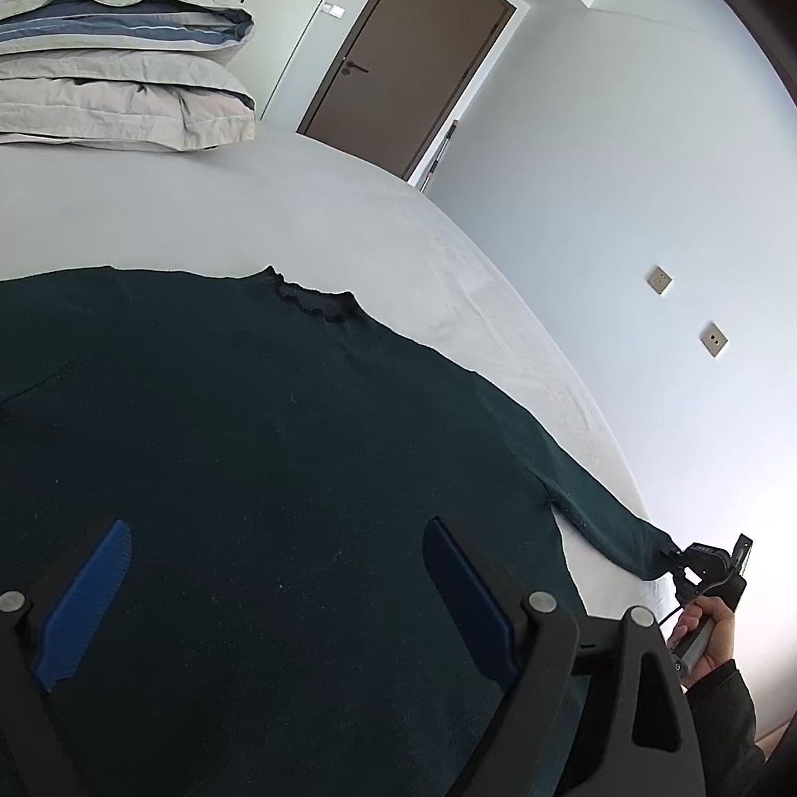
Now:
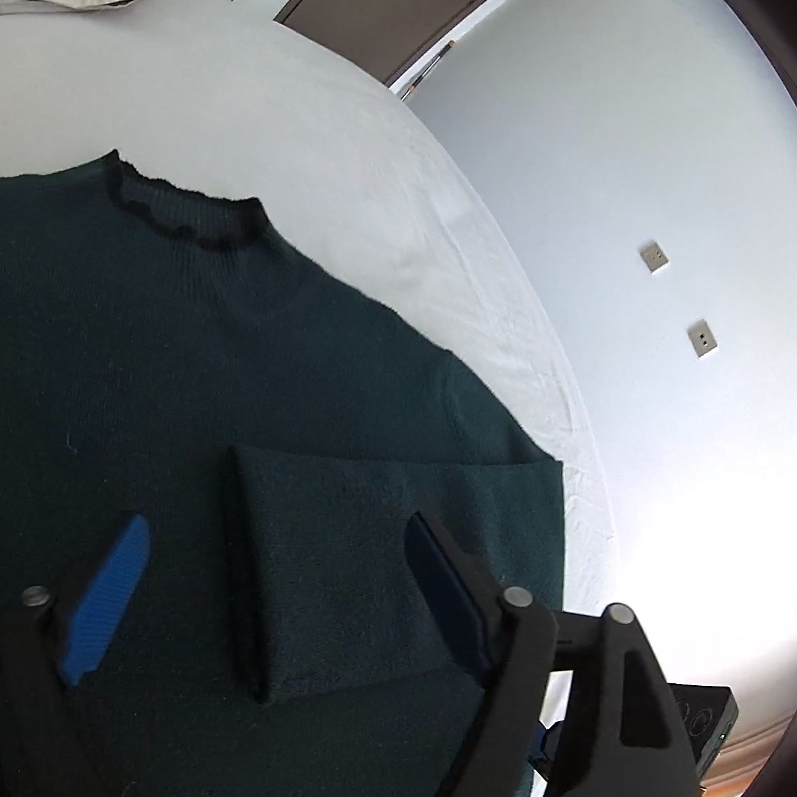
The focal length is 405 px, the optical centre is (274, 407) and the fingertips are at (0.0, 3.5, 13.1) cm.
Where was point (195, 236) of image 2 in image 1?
[323, 314]
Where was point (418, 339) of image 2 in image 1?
[455, 366]
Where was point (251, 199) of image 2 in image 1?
[346, 293]
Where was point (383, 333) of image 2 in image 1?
[431, 362]
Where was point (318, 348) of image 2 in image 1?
[396, 368]
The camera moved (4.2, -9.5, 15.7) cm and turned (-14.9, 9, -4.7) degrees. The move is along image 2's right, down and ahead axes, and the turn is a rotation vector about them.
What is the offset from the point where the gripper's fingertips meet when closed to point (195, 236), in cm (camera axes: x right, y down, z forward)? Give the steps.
In image 1: (323, 314)
Lens distortion: too large to triangulate
Depth ≈ 19.4 cm
Right of the camera ≈ -4.1 cm
Down from the camera ≈ -8.9 cm
Offset = (right, down, depth) − fingertips = (-4.1, -8.9, 19.4) − (0.0, 3.5, 13.1) = (-4.1, -12.4, 6.3) cm
If I closed now, would that point be between the fingertips? no
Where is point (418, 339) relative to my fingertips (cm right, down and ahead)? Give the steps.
In image 1: (455, 366)
Lens distortion: small
With the camera's turn undone = (455, 366) rotated by (14.9, -9, 4.7) degrees = (398, 273)
Shift in y = 273 − 339 = -66 px
Pixels from centre = 273 − 407 = -134 px
Depth = (focal length × move down − pixels from centre × move ahead) / shift = (405 × (-9.5) − (-134) × 15.7) / (-66) = (-3847.5 − (-2103.8)) / (-66) = -1743.7 / (-66) = 26.4 cm
Right of the camera ≈ 9.9 cm
Down from the camera ≈ -4.7 cm
Offset = (right, down, depth) − fingertips = (9.9, -4.7, 26.4) − (0.0, 3.5, 13.1) = (9.9, -8.2, 13.3) cm
If I closed now, would that point be between the fingertips? no
